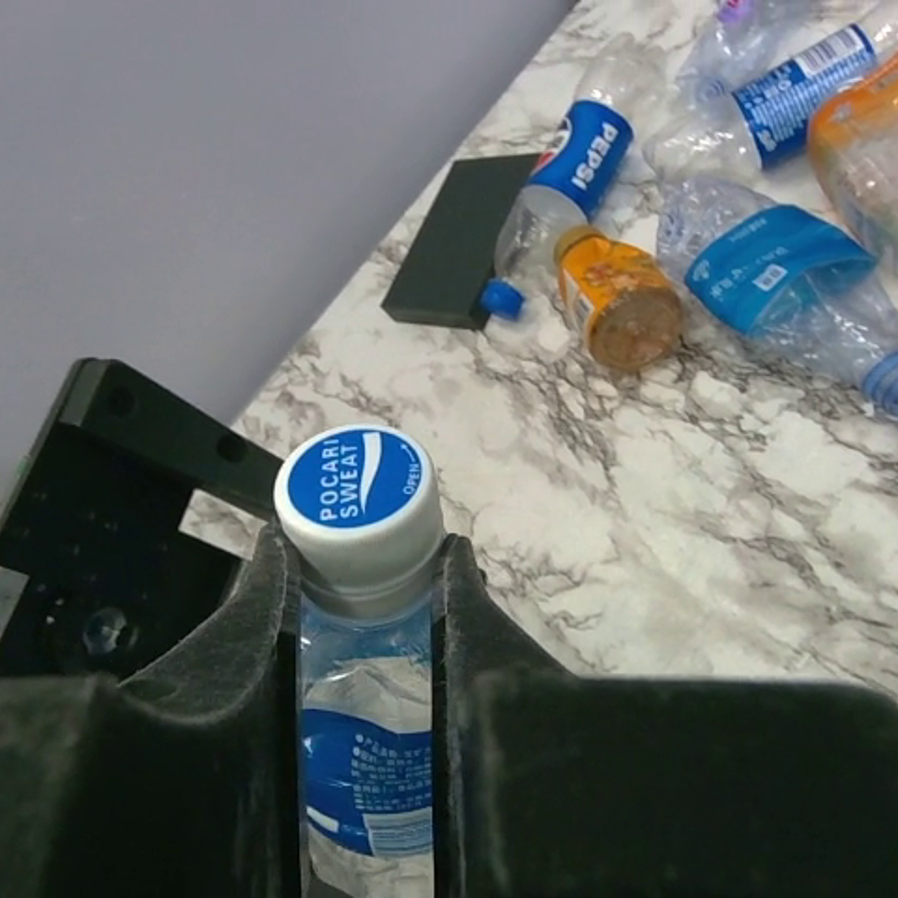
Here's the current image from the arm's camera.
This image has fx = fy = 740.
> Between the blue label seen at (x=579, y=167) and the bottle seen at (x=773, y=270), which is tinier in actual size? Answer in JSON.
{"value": "blue label"}
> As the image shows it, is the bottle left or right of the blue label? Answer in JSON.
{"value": "right"}
